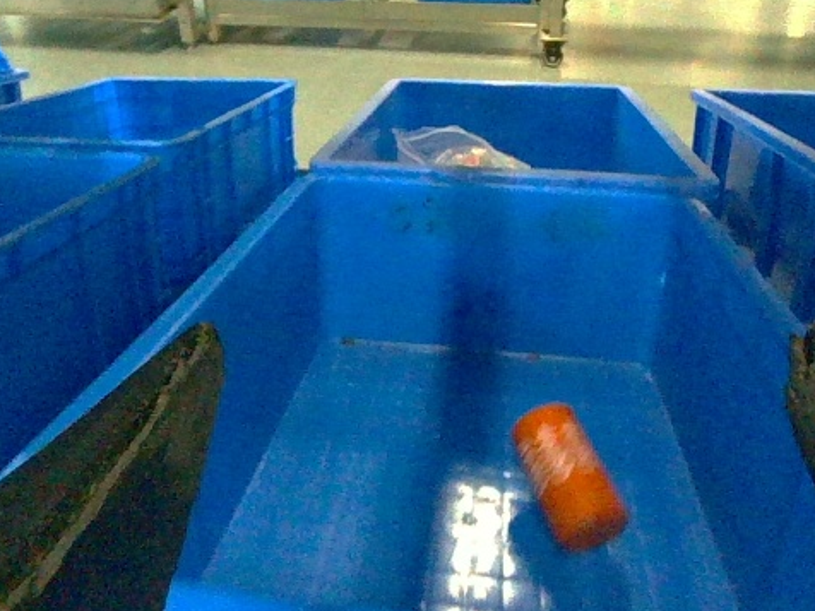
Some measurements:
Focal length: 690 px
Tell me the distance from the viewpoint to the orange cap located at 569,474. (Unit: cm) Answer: 42.4
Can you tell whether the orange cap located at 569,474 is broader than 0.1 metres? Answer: no
